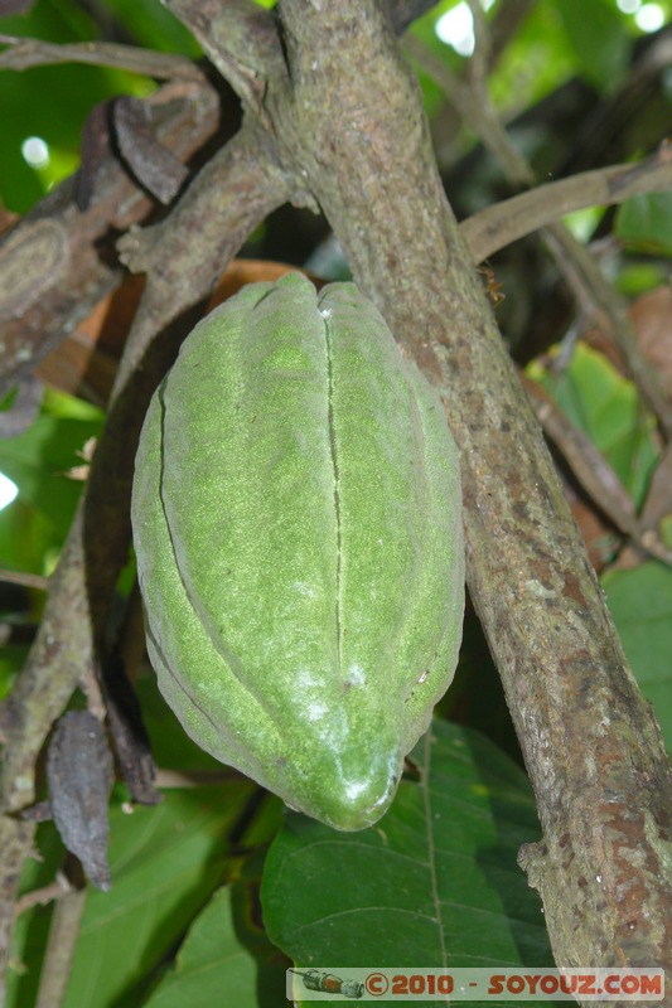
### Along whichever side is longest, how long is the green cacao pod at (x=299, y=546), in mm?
150mm

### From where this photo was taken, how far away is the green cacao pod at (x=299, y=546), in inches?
16in

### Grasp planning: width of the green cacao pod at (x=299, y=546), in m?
0.09m

